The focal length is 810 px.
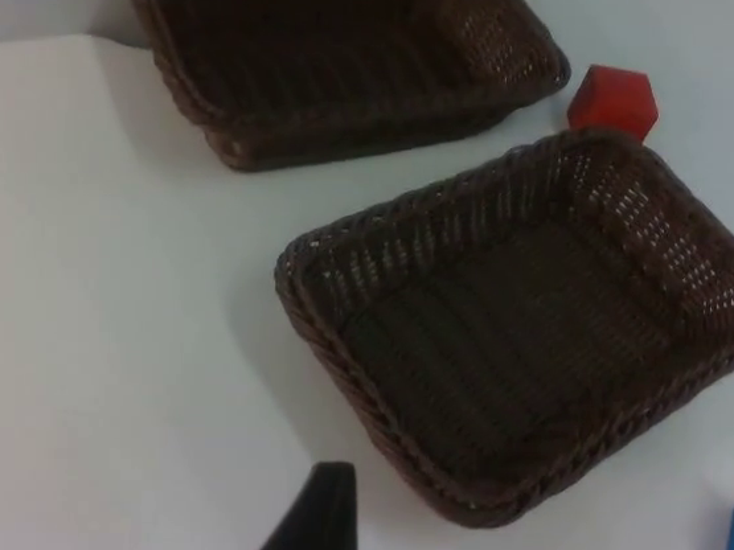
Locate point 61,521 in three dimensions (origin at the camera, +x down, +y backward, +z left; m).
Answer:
(0.122, -0.405, 0.151)

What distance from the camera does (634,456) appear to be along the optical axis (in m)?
0.492

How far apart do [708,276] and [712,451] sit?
11.5cm

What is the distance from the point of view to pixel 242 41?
626 mm

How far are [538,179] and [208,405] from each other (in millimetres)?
268

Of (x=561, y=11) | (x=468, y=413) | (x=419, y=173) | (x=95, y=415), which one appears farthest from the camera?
(x=561, y=11)

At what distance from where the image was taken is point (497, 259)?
54.7 cm

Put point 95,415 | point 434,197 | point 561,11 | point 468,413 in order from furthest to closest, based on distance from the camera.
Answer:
point 561,11, point 434,197, point 468,413, point 95,415

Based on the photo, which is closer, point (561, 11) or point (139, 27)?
point (139, 27)

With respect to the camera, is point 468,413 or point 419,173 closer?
point 468,413

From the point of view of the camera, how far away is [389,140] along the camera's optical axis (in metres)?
0.578

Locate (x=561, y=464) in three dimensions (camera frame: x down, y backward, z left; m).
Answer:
(0.096, -0.409, -0.098)

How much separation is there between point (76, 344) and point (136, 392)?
0.151 feet

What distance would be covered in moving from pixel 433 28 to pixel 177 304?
336 millimetres

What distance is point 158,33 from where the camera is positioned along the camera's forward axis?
53.0 cm

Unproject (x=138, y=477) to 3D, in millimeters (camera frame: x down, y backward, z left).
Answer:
(106, -426, 119)

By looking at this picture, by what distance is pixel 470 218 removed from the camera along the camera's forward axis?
53.0 cm

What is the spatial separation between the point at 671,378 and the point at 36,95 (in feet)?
1.489

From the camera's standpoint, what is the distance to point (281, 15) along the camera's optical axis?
0.640 meters

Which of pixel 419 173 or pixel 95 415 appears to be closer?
pixel 95 415

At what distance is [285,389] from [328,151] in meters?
0.178

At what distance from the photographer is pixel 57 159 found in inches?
21.32

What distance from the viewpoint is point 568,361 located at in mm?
509
